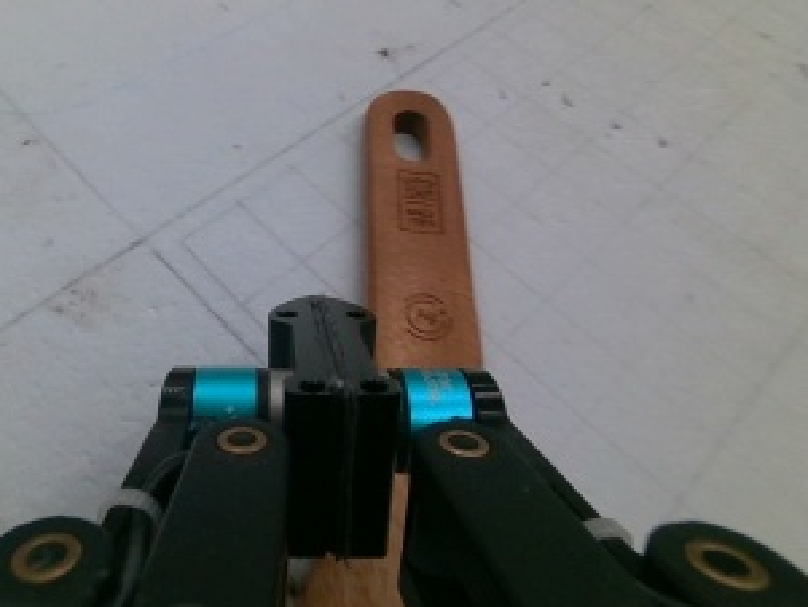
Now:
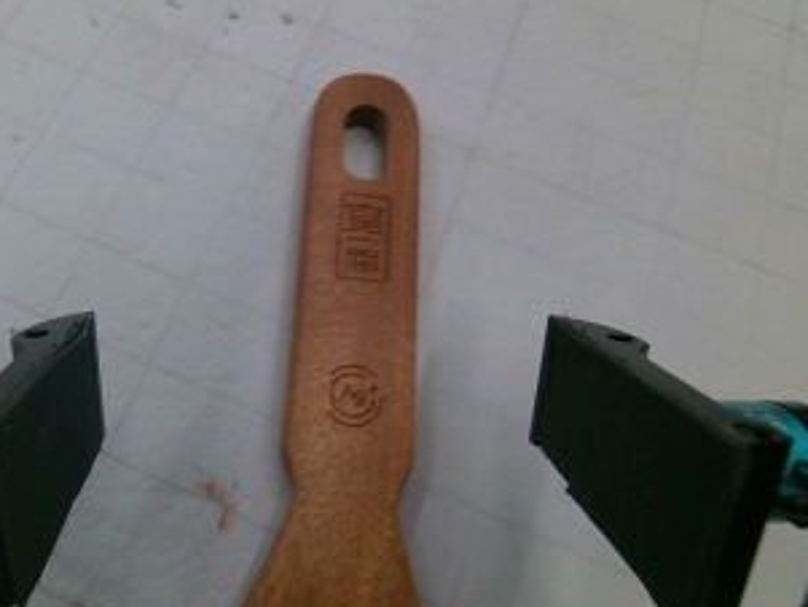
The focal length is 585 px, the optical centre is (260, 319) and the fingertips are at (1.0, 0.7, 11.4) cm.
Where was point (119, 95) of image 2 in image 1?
[512, 149]
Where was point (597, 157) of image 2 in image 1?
out of view
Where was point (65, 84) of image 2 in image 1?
[472, 128]
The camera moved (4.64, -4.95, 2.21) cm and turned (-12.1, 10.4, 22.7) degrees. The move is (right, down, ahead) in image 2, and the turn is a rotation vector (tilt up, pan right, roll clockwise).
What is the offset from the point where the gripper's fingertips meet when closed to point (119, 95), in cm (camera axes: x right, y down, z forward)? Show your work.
Match in image 1: (512, 149)
Lens distortion: small
Corrected for the turn = (512, 149) rotated by (12.1, -10.4, -22.7) degrees = (303, -52)
Disparity in x = 303 - 119 = 184 px
Pixels from centre = 303 - 260 = 43 px
Depth = (focal length * move right - pixels from centre * move ahead) / disparity = (585 * 4.64 - 43 * 2.21) / 184 = (2714.4 - 95.03) / 184 = 2619.37 / 184 = 14.2 cm
Right of the camera = (x - centre x) * depth / focal length = (119 - 260) * 14.2 / 585 = -3.4 cm
Down from the camera = (y - centre y) * depth / focal length = (95 - 319) * 14.2 / 585 = -5.4 cm
From the fingertips = (right, down, depth) - fingertips = (-3.4, -5.4, 14.2) - (1.0, 0.7, 11.4) = (-4.4, -6.1, 2.8) cm
Between the fingers? no
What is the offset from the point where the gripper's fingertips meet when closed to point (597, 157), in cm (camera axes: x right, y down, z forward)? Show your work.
Match in image 1: out of view, so can't triangulate
Depth ≈ 14.3 cm
Right of the camera = (x - centre x) * depth / focal length = (597 - 260) * 14.3 / 585 = 8.2 cm
Down from the camera = (y - centre y) * depth / focal length = (157 - 319) * 14.3 / 585 = -4.0 cm
From the fingertips = (right, down, depth) - fingertips = (8.2, -4.0, 14.3) - (1.0, 0.7, 11.4) = (7.2, -4.7, 2.9) cm
Between the fingers? no
